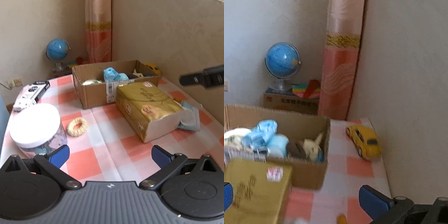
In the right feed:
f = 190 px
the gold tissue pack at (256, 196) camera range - 20.3 cm.
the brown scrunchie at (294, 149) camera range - 32.8 cm.
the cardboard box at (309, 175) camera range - 28.3 cm.
